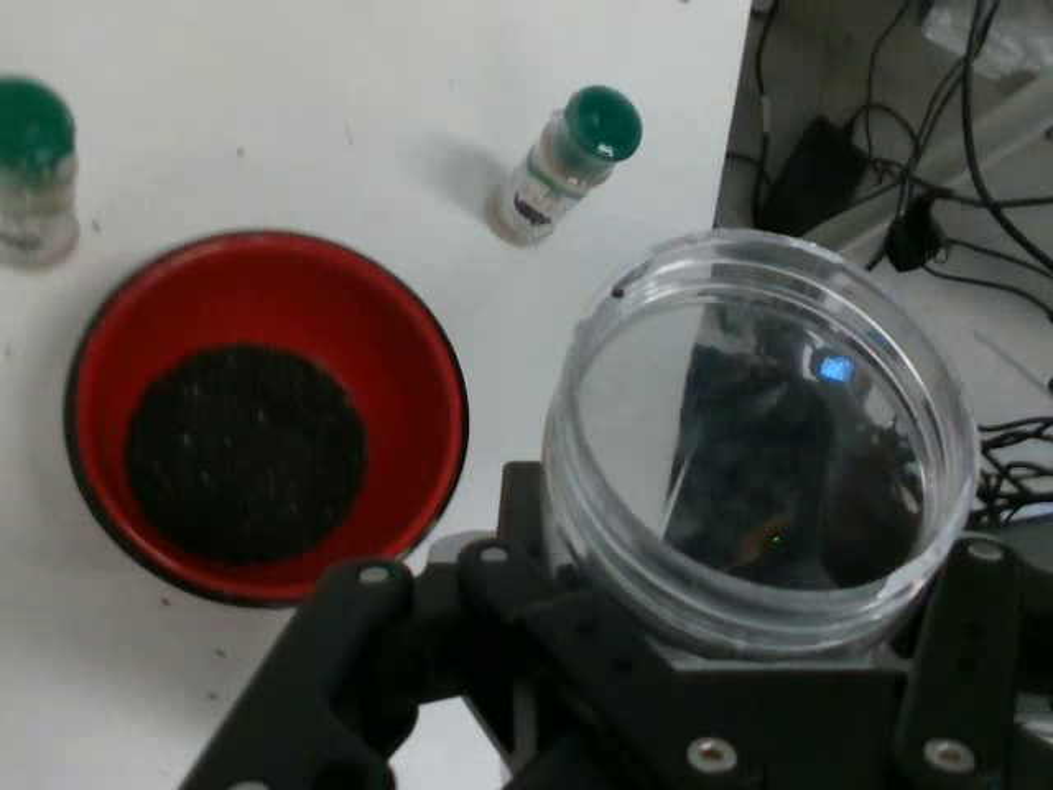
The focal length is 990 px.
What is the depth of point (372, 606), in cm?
13.3
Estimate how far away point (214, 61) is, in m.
0.490
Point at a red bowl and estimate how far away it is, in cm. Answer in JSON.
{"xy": [262, 412], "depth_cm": 43.5}
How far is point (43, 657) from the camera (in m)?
0.396
